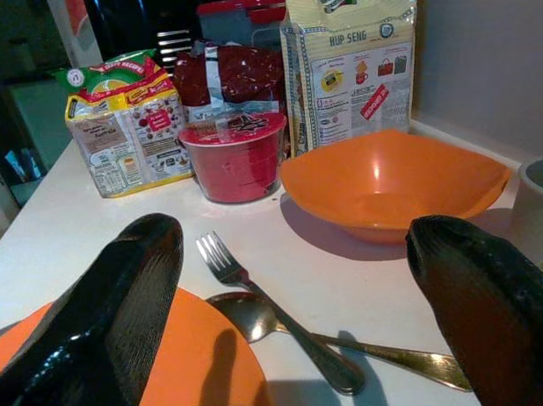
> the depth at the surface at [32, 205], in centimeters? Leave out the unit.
49.8
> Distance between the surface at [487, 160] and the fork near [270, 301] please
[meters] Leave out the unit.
0.234
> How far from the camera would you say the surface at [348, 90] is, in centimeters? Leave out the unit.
41.8
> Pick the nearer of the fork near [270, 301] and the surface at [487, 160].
fork near [270, 301]
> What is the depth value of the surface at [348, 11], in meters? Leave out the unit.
0.414
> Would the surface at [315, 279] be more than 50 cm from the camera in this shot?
no
